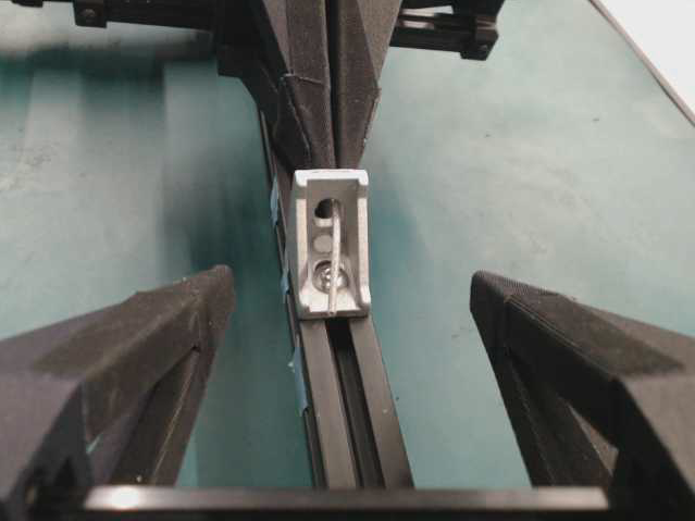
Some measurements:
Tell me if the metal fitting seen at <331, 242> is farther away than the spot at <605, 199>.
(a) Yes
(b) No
b
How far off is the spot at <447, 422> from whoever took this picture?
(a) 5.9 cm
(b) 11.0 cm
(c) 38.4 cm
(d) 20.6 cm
d
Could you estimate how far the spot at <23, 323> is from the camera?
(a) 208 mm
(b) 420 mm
a
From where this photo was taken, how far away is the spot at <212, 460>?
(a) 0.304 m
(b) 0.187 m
b
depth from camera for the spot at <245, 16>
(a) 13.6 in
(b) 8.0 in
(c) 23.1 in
b
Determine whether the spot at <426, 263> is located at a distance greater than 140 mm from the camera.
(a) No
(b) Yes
b
